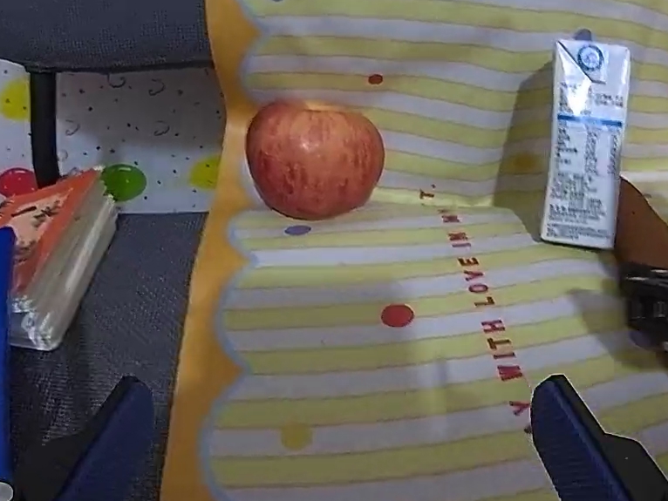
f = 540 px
- If someone looked at this image through the back of the sheet, on which side of the book would they see the red apple, right or left?
= left
- Which side of the frame should the arm head for if it wants to avoid the book: left or right?
= right
- Does the right side of the frame lie nearer to the carton at (x=589, y=145) than the left side does?
= yes
- If the image were displayed upside down on a monitor, which of the red apple or the book would a viewer see further down the screen?
= the red apple
